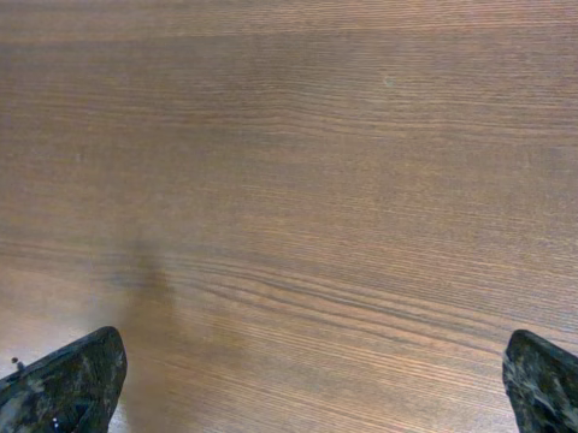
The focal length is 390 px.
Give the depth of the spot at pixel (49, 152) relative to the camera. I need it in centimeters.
47.7

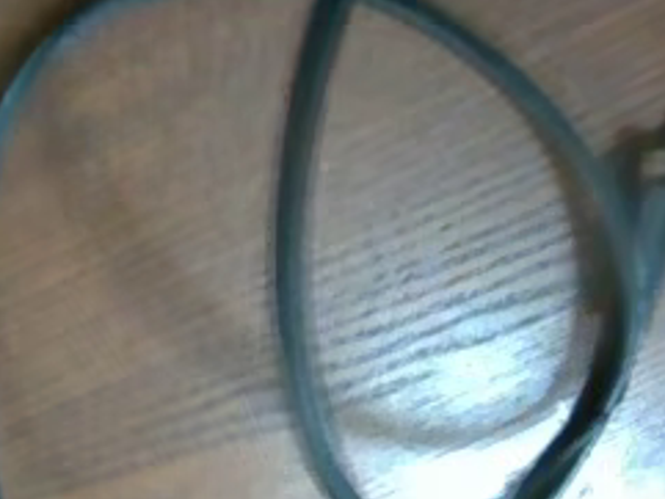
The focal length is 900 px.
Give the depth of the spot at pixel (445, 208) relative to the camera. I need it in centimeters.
21.6

